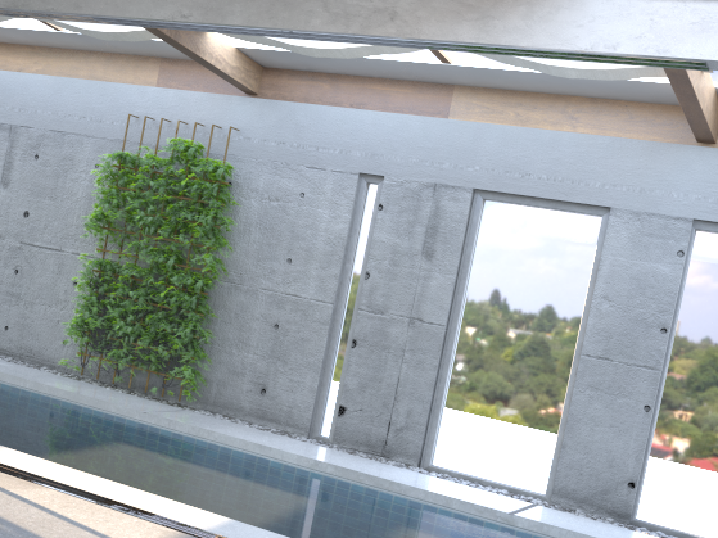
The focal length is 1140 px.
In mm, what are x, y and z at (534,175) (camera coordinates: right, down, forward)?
(1471, -784, 9837)

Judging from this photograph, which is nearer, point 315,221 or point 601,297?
point 601,297

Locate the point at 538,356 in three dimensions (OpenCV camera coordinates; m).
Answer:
(1.50, 0.74, 9.75)

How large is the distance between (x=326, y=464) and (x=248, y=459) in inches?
25.5

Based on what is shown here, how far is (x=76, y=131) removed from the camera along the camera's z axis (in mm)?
11815

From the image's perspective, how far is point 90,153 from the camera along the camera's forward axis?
461 inches

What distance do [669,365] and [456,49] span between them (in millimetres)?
4482

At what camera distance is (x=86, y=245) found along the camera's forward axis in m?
11.6

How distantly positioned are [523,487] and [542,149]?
112 inches

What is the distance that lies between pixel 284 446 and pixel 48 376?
284 cm

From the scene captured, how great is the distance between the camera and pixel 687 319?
9317 mm

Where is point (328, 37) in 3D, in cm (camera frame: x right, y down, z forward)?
(-17, -120, 602)

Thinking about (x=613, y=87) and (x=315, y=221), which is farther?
(x=315, y=221)

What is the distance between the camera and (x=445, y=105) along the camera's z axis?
1032 centimetres

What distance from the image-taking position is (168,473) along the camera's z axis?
25.9 ft

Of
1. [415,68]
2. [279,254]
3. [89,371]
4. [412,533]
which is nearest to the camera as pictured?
[412,533]

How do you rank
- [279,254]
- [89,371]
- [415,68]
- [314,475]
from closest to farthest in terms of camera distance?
1. [314,475]
2. [415,68]
3. [279,254]
4. [89,371]

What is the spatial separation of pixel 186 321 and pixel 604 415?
3937 mm

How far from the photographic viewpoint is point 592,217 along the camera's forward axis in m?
9.69

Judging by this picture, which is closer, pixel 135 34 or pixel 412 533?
pixel 412 533

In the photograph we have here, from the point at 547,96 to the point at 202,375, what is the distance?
405 centimetres

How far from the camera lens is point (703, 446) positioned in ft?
30.1

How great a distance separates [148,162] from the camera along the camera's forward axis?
11.1m
